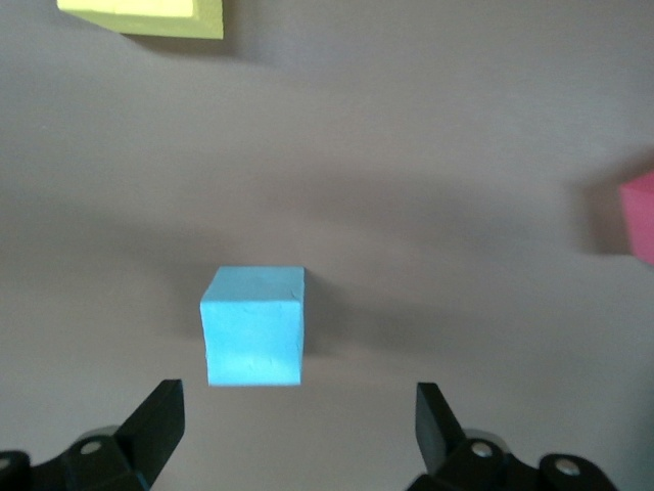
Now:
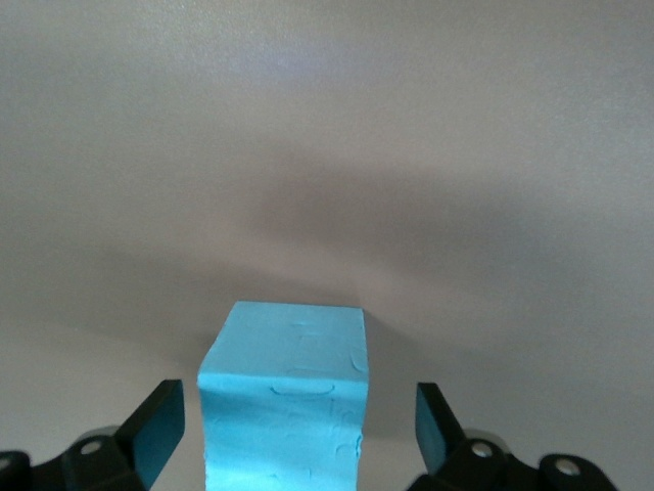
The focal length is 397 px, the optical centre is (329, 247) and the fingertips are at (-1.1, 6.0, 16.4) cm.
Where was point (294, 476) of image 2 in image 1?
[261, 365]
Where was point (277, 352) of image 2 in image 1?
[248, 291]
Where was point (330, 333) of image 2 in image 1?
[280, 280]
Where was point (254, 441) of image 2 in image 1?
[237, 341]
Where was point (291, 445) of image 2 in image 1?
[259, 344]
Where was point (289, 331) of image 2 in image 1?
[254, 280]
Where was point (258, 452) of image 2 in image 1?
[239, 348]
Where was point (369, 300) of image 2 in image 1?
[307, 260]
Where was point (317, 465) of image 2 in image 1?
[275, 356]
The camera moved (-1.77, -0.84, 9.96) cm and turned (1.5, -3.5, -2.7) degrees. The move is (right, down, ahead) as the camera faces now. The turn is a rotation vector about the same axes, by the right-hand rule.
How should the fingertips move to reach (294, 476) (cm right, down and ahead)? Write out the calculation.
Same point in image 1: (261, 365)
Lens distortion: small
Corrected for the turn = (261, 365) rotated by (-1.5, 3.5, 2.7) degrees = (280, 373)
Shift in y = 373 - 476 = -103 px
Pixels from centre = 373 - 247 = 126 px
Depth = (focal length * move down - pixels from centre * move ahead) / shift = (397 * (-0.84) - 126 * 9.96) / (-103) = (-333.48 - 1254.96) / (-103) = -1588.44 / (-103) = 15.4 cm
Right of the camera = (x - centre x) * depth / focal length = (294 - 329) * 15.4 / 397 = -1.4 cm
Down from the camera = (y - centre y) * depth / focal length = (476 - 247) * 15.4 / 397 = 8.9 cm
From the fingertips = (right, down, depth) - fingertips = (-1.4, 8.9, 15.4) - (-1.1, 6.0, 16.4) = (-0.3, 2.9, -1.0) cm
Between the fingers? no
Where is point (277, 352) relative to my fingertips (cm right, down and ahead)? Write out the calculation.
Same point in image 1: (248, 291)
Lens distortion: small
Corrected for the turn = (248, 291) rotated by (-1.5, 3.5, 2.7) degrees = (271, 298)
Shift in y = 298 - 352 = -54 px
Pixels from centre = 298 - 247 = 51 px
Depth = (focal length * move down - pixels from centre * move ahead) / shift = (397 * (-0.84) - 51 * 9.96) / (-54) = (-333.48 - 507.96) / (-54) = -841.44 / (-54) = 15.6 cm
Right of the camera = (x - centre x) * depth / focal length = (277 - 329) * 15.6 / 397 = -2.0 cm
Down from the camera = (y - centre y) * depth / focal length = (352 - 247) * 15.6 / 397 = 4.1 cm
From the fingertips = (right, down, depth) - fingertips = (-2.0, 4.1, 15.6) - (-1.1, 6.0, 16.4) = (-0.9, -1.9, -0.8) cm
Between the fingers? no
